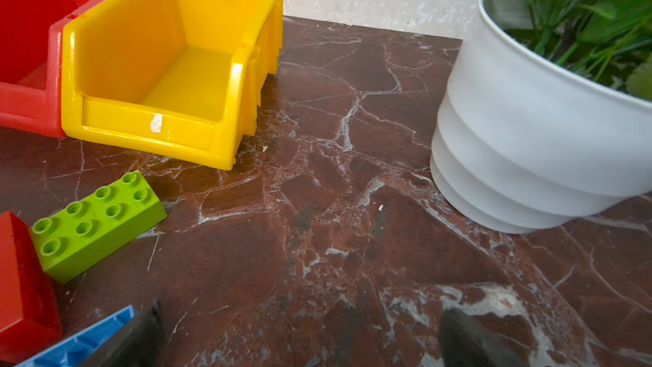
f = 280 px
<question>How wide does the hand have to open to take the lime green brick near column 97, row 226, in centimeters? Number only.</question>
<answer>3.5</answer>
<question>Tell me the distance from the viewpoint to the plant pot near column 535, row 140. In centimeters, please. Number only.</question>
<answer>13.9</answer>
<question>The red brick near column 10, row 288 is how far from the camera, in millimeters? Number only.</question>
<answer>132</answer>
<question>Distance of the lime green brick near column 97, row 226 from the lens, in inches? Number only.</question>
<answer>6.6</answer>
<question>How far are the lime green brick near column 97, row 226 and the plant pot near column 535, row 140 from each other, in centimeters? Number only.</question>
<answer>24.3</answer>
